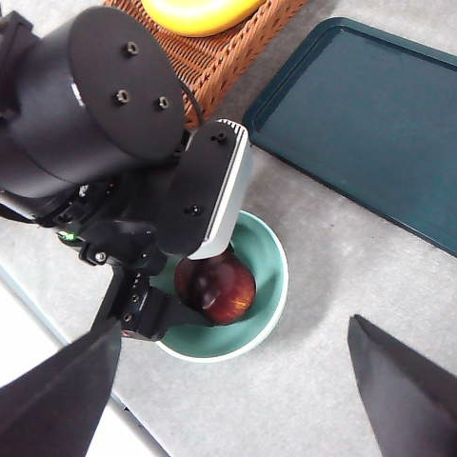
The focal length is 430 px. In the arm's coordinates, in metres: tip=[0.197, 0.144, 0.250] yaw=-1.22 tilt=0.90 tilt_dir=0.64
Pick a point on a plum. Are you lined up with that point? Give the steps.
Plum: at (214, 285)
Spot straight below the gripper: (335, 404)
Error right in the picture ≈ -0.072 m
Error up in the picture ≈ 0.076 m
Picture right, in the arm's axes = (cos(yaw), sin(yaw)) = (cos(-1.22), sin(-1.22)) = (0.344, -0.939)
Picture up, in the arm's axes = (-sin(yaw), cos(yaw)) = (0.939, 0.344)
Move = error right * picture right + error up * picture up = -0.072 * (0.344, -0.939) + 0.076 * (0.939, 0.344) = (0.047, 0.094) m
New position = tip + move = (0.197, 0.144) + (0.047, 0.094) = (0.244, 0.238) m
Distance to move = sqrt(0.047^2 + 0.094^2) = 0.105 m
Lined up (within 0.02 m)? 0.105 >= 0.02, so no
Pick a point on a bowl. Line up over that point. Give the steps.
Bowl: at (269, 267)
Spot straight below the gripper: (335, 404)
Error right in the picture ≈ -0.035 m
Error up in the picture ≈ 0.096 m
Picture right, in the arm's axes = (cos(yaw), sin(yaw)) = (cos(-1.22), sin(-1.22)) = (0.344, -0.939)
Picture up, in the arm's axes = (-sin(yaw), cos(yaw)) = (0.939, 0.344)
Move = error right * picture right + error up * picture up = -0.035 * (0.344, -0.939) + 0.096 * (0.939, 0.344) = (0.078, 0.066) m
New position = tip + move = (0.197, 0.144) + (0.078, 0.066) = (0.275, 0.210) m
Distance to move = sqrt(0.078^2 + 0.066^2) = 0.102 m
Lined up already (within 0.02 m)? 0.102 >= 0.02, so no
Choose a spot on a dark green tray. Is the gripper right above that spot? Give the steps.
Dark green tray: at (399, 124)
Spot straight below the gripper: (335, 404)
Error right in the picture ≈ 0.079 m
Error up in the picture ≈ 0.229 m
Picture right, in the arm's axes = (cos(yaw), sin(yaw)) = (cos(-1.22), sin(-1.22)) = (0.344, -0.939)
Picture up, in the arm's axes = (-sin(yaw), cos(yaw)) = (0.939, 0.344)
Move = error right * picture right + error up * picture up = 0.079 * (0.344, -0.939) + 0.229 * (0.939, 0.344) = (0.242, 0.005) m
New position = tip + move = (0.197, 0.144) + (0.242, 0.005) = (0.439, 0.149) m
Distance to move = sqrt(0.242^2 + 0.005^2) = 0.242 m
Lined up (within 0.02 m)? 0.242 >= 0.02, so no
